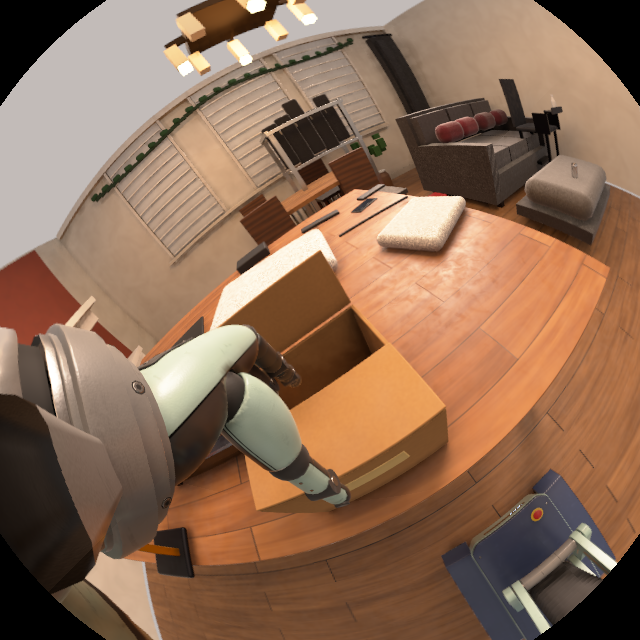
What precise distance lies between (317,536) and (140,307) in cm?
409.4

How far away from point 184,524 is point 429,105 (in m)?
5.514

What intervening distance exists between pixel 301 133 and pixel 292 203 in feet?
2.899

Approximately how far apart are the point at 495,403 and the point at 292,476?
0.335 metres

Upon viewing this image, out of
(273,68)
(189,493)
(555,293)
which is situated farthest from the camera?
(273,68)

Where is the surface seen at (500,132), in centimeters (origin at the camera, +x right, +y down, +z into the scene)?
(234.4, -243.5, 162.4)

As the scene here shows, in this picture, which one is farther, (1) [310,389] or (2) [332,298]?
(1) [310,389]

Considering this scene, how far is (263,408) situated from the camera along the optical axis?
8.3cm

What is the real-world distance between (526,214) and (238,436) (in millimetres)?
2223

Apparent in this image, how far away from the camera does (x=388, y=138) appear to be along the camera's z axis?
2910mm

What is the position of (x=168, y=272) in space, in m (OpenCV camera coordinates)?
(-2.310, -0.724, 2.964)

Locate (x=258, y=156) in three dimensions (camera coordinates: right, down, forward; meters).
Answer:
(-0.837, -2.226, 2.535)

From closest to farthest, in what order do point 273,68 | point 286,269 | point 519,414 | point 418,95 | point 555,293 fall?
point 519,414 → point 555,293 → point 286,269 → point 273,68 → point 418,95

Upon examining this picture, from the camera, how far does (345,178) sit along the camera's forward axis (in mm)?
1755

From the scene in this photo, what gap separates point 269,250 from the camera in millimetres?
1227

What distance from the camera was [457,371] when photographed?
0.336 meters

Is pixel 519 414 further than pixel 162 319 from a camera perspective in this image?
No

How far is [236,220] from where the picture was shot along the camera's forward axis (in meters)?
2.970

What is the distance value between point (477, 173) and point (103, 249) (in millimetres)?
4801

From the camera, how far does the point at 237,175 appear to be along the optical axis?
8.621 ft

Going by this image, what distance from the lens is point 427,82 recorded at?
7.081 ft

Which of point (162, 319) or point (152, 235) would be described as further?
point (162, 319)

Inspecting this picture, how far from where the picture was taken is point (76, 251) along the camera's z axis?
2084 millimetres
